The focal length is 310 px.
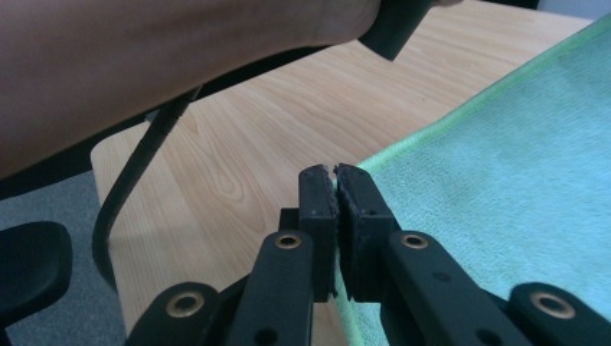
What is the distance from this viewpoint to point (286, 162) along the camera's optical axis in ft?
0.898

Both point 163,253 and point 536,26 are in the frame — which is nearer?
point 163,253

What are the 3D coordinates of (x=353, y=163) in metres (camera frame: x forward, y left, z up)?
(0.262, -0.041, 0.007)

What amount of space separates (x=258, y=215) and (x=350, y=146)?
10.3 cm

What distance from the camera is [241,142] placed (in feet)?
0.995

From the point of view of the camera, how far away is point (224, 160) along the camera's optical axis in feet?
0.937

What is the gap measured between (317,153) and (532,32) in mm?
346

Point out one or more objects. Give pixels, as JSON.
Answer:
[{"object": "forearm", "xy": [143, 65]}, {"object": "cloth", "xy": [503, 166]}]

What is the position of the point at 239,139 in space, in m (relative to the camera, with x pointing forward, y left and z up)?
(0.308, 0.064, 0.033)

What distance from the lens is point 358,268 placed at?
0.254 ft

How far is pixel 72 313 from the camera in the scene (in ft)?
2.966

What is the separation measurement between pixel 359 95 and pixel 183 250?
231 millimetres

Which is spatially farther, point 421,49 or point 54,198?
point 54,198

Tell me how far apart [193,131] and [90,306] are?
2.928ft

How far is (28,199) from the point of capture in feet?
4.219

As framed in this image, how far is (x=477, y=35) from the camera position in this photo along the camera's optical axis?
41.4 centimetres

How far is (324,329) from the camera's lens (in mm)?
168

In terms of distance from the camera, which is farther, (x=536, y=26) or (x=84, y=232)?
(x=84, y=232)
